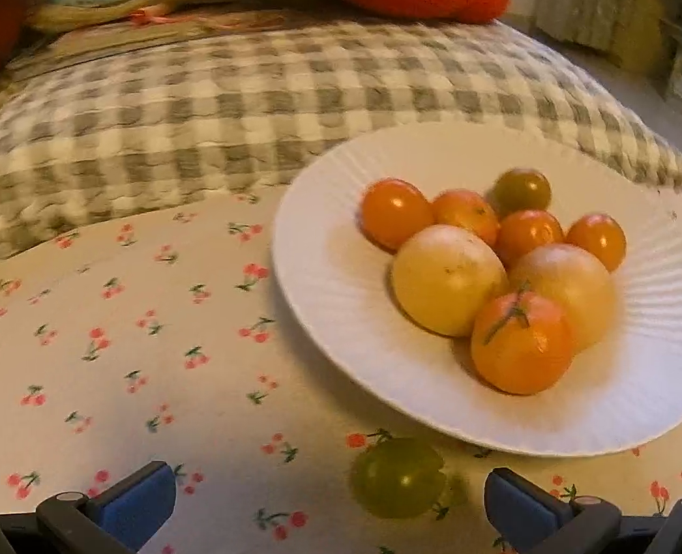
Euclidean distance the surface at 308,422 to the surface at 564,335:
10.4 centimetres
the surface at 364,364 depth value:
16.0 centimetres
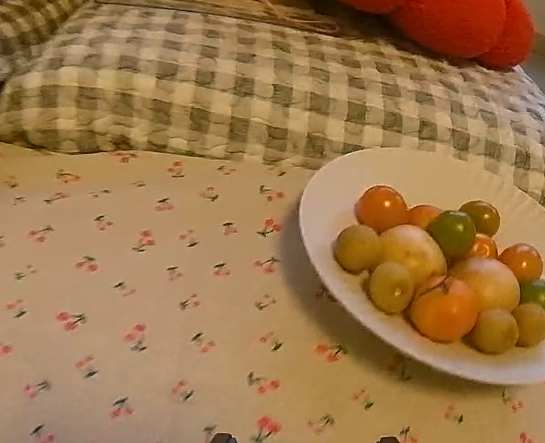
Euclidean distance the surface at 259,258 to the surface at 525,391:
19.2 centimetres
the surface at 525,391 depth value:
31.5 centimetres
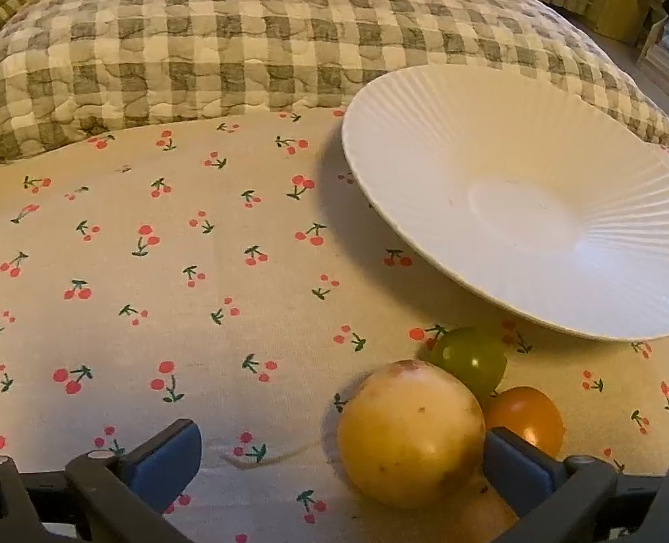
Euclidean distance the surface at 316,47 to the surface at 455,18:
11.2 centimetres
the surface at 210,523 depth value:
14.7 centimetres
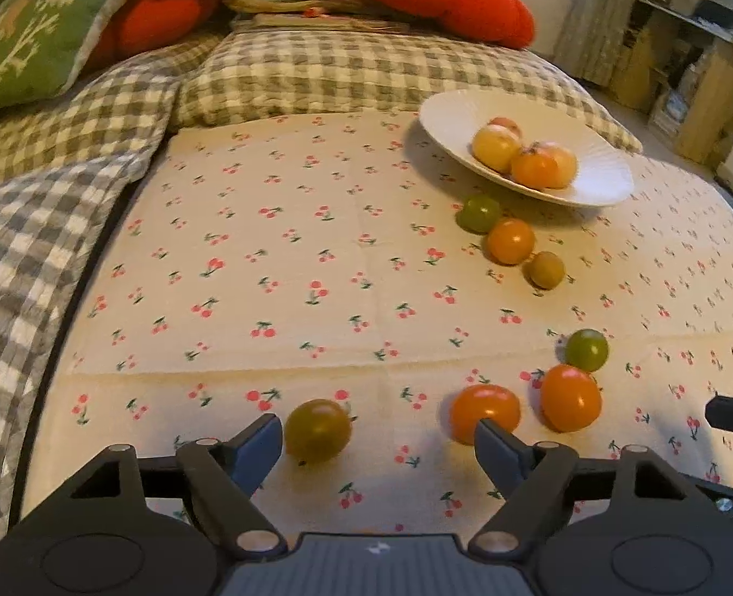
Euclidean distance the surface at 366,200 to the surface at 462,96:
18.5 centimetres
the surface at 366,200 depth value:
31.4 centimetres
